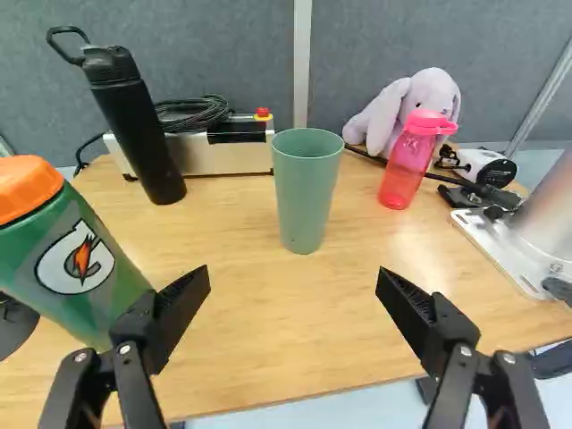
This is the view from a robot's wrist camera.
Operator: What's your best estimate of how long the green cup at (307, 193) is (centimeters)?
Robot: Around 18.6 centimeters.
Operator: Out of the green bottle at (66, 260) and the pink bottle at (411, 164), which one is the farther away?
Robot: The pink bottle.
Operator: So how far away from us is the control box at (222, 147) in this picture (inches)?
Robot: Around 18.5 inches.
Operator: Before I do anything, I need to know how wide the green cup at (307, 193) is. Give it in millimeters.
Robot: Around 74 millimeters.
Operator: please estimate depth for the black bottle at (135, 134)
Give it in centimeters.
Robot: Around 34.4 centimeters.
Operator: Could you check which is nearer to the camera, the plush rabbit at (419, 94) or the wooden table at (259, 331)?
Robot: The wooden table.
